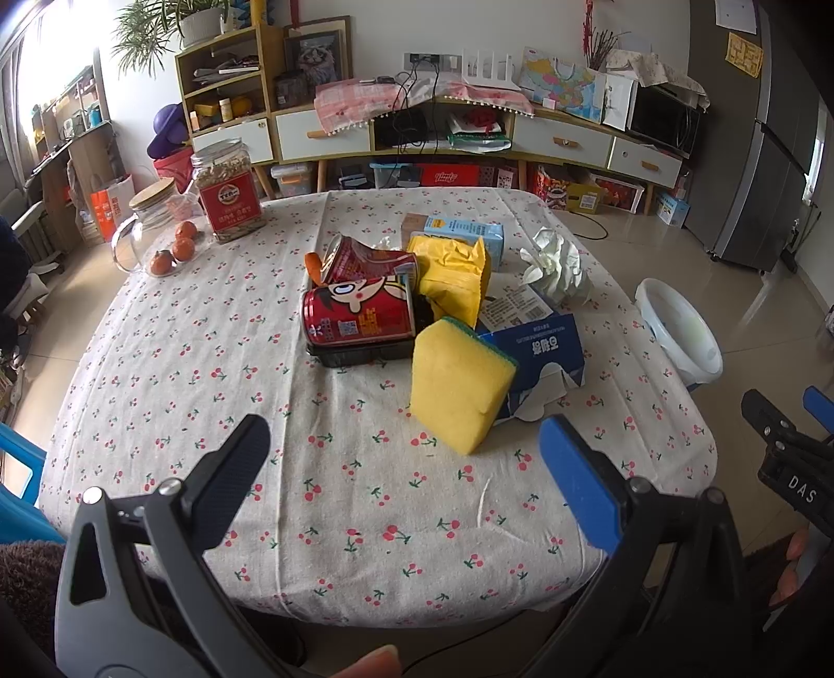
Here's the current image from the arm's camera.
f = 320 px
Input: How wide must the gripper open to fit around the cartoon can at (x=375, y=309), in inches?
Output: 1.9 inches
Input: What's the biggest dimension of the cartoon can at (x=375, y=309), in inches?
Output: 3.3 inches
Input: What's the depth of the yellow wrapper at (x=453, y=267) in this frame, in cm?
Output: 26.9 centimeters
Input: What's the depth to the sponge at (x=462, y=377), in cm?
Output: 17.6 centimeters
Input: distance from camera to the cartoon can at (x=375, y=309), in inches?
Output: 9.2 inches
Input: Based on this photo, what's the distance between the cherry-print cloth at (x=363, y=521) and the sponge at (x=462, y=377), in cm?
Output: 11.9 centimeters
